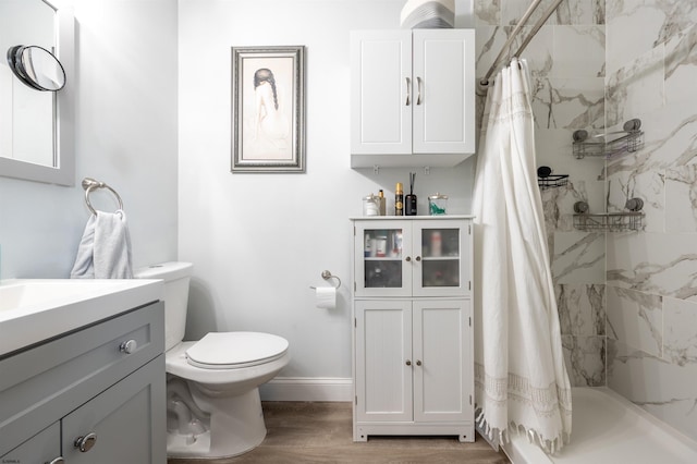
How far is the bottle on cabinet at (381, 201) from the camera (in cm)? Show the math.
Edges: (381, 189), (383, 215)
Physical size: about 15.4 cm
Size in pixels = sqrt((383 - 381)^2 + (215 - 189)^2) = 26 px
Focal length: about 320 px
Depth = focal length * physical size / size in pixels = 320 * 15.4 / 26 = 189.5 cm
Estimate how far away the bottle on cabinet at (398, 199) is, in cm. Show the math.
Edges: (399, 182), (399, 215)
Physical size: about 19.0 cm
Size in pixels = 215 - 182 = 33 px
Depth = focal length * physical size / size in pixels = 320 * 19.0 / 33 = 184.2 cm
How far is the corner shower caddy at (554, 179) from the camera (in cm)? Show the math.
Edges: (537, 176), (569, 176)
Physical size: about 18.7 cm
Size in pixels = 569 - 537 = 32 px
Depth = focal length * physical size / size in pixels = 320 * 18.7 / 32 = 187.0 cm
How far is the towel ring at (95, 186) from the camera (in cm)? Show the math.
Edges: (84, 198), (121, 199)
Physical size: about 16.1 cm
Size in pixels = sqrt((121 - 84)^2 + (199 - 198)^2) = 37 px
Depth = focal length * physical size / size in pixels = 320 * 16.1 / 37 = 139.2 cm
